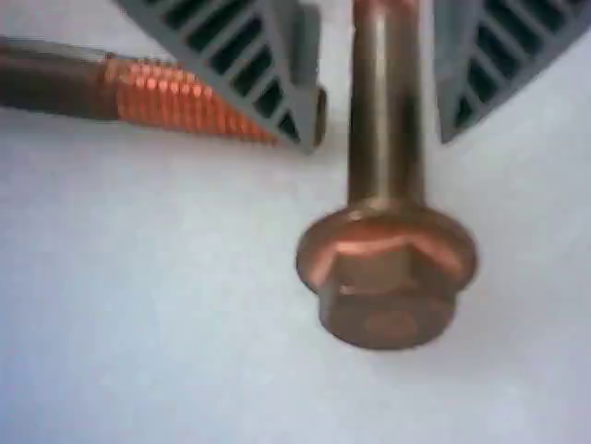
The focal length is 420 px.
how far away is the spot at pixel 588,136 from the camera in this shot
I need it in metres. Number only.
0.14
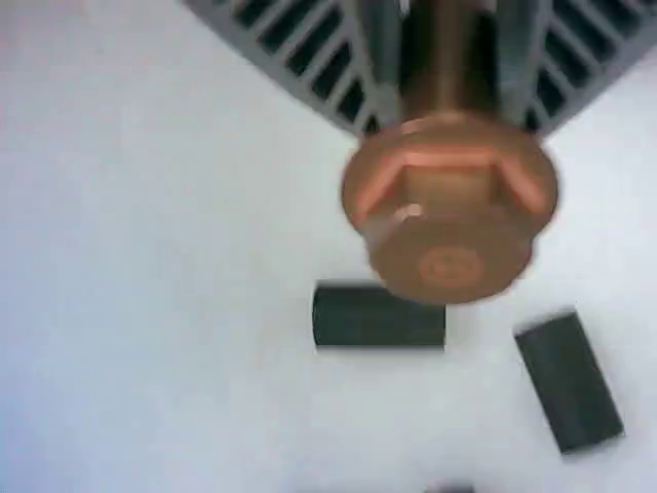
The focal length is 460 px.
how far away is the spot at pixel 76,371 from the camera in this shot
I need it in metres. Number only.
0.29
